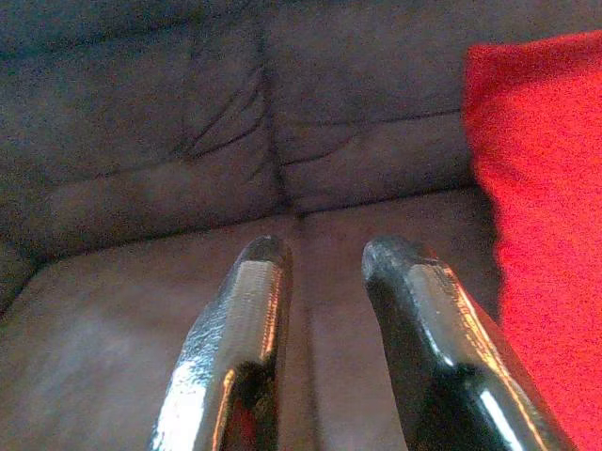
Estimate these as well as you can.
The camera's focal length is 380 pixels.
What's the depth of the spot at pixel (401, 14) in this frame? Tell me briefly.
It's about 52.0 centimetres away.
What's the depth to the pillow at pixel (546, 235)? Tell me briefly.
Its depth is about 35.9 centimetres.
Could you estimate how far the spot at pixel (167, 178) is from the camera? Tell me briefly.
Close to 59.1 centimetres.
